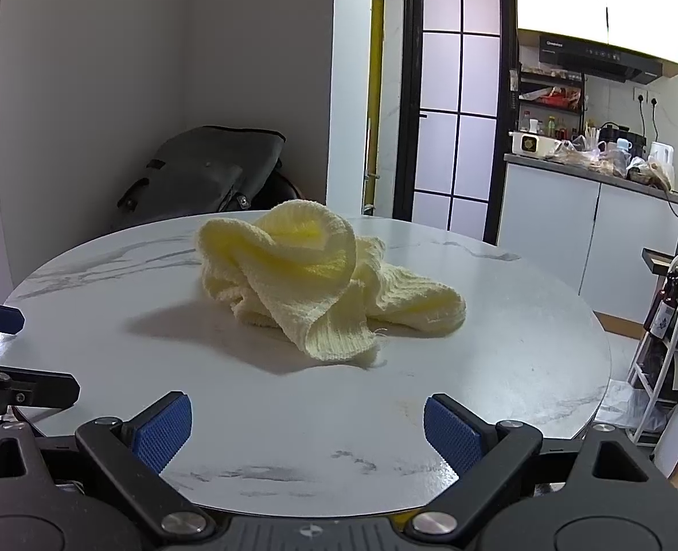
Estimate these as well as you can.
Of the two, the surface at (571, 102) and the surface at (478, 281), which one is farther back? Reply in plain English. Farther: the surface at (571, 102)
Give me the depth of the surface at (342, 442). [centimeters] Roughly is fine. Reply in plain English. I'd estimate 19 cm.
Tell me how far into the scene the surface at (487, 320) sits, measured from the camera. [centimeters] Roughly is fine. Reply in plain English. It's 33 cm away.
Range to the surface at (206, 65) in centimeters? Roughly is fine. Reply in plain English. Approximately 109 cm.
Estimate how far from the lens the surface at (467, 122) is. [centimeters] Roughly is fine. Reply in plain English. About 246 cm.
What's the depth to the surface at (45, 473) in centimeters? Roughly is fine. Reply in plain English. I'd estimate 6 cm.
